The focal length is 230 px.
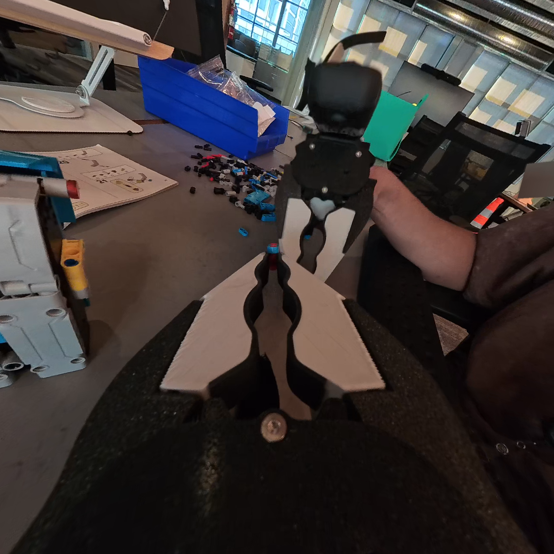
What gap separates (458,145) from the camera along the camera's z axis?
3.839 ft

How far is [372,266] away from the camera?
34.0 centimetres

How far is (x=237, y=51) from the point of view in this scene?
13.474 feet

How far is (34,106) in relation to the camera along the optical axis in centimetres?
35.0

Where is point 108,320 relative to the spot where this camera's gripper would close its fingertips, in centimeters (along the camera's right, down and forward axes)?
(-12.6, 4.7, 2.2)

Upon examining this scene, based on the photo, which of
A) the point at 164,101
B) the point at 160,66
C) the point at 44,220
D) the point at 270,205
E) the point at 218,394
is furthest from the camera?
the point at 164,101

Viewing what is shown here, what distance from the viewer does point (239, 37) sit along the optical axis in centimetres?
445.1

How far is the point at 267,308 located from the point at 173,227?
15.1 centimetres

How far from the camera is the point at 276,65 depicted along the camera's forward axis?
4.96 m

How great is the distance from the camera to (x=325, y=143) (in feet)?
0.72

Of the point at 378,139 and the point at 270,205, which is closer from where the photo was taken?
the point at 270,205

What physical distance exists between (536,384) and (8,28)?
9.905ft

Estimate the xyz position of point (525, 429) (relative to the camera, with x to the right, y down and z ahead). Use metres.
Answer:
(0.255, 0.156, 0.239)

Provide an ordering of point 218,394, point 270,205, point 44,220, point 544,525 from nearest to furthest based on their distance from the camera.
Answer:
point 218,394, point 44,220, point 544,525, point 270,205

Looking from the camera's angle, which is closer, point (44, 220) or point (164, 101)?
point (44, 220)

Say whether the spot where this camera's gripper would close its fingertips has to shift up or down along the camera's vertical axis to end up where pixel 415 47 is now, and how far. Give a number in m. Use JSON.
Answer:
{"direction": "up", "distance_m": 4.843}

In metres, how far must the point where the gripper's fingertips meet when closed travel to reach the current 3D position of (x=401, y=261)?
0.29

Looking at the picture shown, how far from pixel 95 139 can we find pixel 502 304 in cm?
66.7

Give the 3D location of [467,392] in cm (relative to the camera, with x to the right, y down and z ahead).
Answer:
(24.9, 15.1, 30.4)

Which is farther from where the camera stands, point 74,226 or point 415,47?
point 415,47

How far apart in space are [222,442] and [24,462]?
0.459 ft

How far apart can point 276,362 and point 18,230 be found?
172mm

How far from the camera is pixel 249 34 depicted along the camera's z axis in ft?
15.43

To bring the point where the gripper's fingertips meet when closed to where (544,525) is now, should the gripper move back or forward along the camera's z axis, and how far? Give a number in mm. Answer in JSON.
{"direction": "forward", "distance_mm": 45}

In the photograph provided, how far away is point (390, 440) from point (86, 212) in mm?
295

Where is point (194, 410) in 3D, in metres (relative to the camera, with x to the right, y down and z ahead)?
(-0.021, 0.034, 0.059)

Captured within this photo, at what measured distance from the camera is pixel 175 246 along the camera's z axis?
0.25 metres
